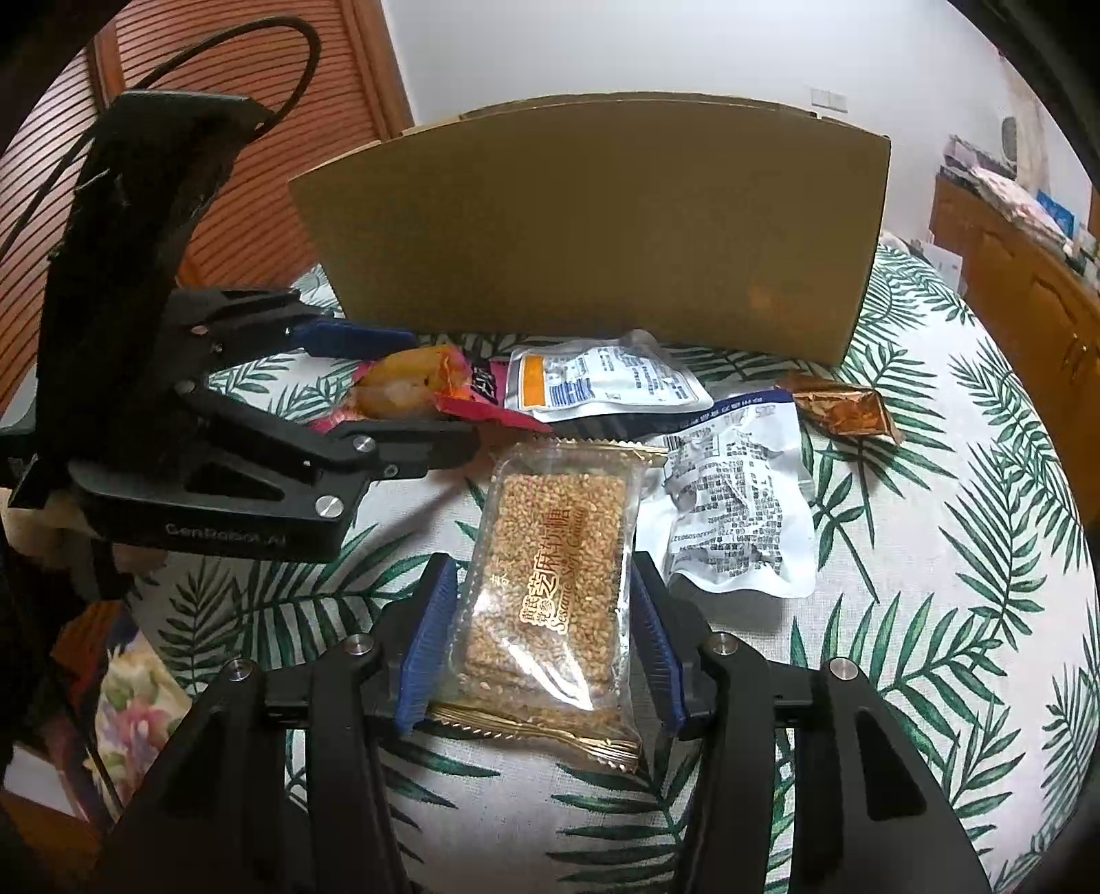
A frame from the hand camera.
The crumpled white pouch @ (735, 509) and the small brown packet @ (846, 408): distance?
I get 81 mm.
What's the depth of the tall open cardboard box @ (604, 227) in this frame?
Maybe 166 mm.
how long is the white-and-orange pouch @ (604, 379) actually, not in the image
It's about 82 mm long.
